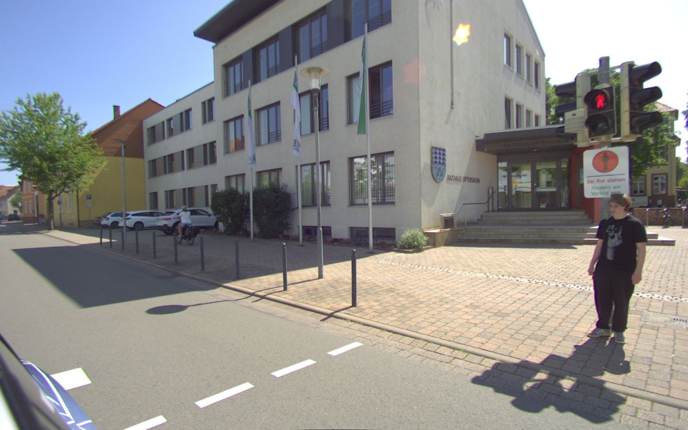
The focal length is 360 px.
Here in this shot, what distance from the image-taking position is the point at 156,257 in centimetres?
1231

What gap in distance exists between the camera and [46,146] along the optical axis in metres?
28.5

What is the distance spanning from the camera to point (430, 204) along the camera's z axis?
1279cm

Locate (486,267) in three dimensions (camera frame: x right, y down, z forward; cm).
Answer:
(357, 128, 865)

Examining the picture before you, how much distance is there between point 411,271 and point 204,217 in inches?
687

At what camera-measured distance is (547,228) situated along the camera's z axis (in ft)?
43.5

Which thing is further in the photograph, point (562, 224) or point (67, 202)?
point (67, 202)

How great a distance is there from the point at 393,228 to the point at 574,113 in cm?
887

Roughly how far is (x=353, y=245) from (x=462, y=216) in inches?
196

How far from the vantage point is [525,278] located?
740 centimetres

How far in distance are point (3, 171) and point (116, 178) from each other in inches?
361

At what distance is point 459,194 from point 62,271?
13612mm

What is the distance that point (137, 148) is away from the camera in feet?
125

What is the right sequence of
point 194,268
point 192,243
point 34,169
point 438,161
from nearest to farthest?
point 194,268, point 438,161, point 192,243, point 34,169

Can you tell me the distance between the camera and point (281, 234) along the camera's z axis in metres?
16.6

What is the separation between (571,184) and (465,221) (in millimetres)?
7548

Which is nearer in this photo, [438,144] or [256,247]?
[438,144]

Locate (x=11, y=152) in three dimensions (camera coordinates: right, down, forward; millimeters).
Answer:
(-28318, -5199, 30918)

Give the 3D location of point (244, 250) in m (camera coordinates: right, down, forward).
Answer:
(-3.62, 1.36, 13.73)

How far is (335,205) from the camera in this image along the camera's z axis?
49.8 ft

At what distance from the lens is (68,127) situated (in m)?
31.6

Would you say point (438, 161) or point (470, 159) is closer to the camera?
point (438, 161)

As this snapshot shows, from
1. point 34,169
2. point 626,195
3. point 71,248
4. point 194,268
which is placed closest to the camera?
point 626,195
